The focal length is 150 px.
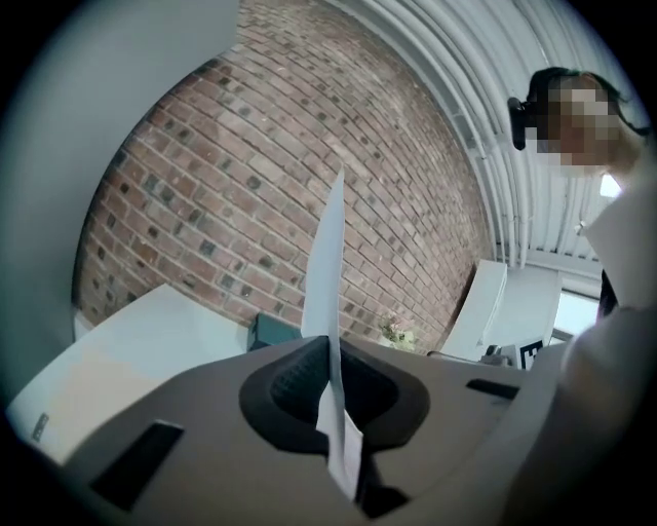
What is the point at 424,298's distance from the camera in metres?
0.90

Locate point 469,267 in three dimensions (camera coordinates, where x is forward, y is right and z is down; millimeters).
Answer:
(1212, 1388, 73)

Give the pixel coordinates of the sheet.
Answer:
(330,267)

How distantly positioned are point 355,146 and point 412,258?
23.93 inches

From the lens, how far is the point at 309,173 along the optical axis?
0.49m

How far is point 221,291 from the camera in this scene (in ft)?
1.43

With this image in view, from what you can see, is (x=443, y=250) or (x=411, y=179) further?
(x=443, y=250)

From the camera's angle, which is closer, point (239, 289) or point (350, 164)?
point (239, 289)

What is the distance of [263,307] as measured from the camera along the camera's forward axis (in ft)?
1.64

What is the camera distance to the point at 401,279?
76.4 centimetres

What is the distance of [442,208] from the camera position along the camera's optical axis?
0.84 m

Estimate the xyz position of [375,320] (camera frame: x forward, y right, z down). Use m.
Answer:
(0.732, 0.238, 0.300)

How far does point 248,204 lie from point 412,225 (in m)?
0.74

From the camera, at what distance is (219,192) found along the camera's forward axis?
389mm

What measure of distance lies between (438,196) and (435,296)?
0.68 m

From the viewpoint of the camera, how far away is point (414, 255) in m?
0.78

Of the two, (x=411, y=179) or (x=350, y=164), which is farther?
(x=411, y=179)

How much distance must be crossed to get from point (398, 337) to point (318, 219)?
1.800 feet
